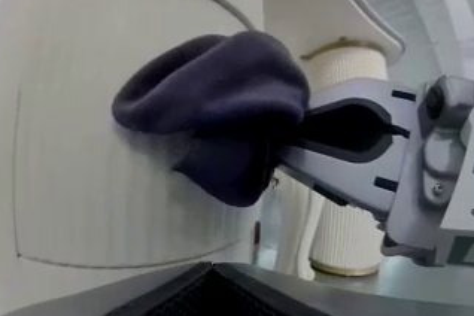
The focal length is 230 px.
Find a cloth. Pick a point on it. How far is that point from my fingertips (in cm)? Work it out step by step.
Where the fingertips would meet: pixel (223, 256), depth ≈ 11.0 cm
Cloth: pixel (215, 109), depth ≈ 12.8 cm
Forward = object depth - fingertip depth = 12.8 - 11.0 = 1.8 cm
Right of the fingertips ≈ -0.4 cm
Down from the fingertips ≈ -7.8 cm
Straight-line distance = sqrt(forward^2 + right^2 + down^2) = sqrt(1.8^2 + (-0.4)^2 + (-7.8)^2) = 8.0 cm
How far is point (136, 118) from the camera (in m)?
0.133
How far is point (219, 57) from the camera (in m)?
0.126
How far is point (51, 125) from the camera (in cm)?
13.4
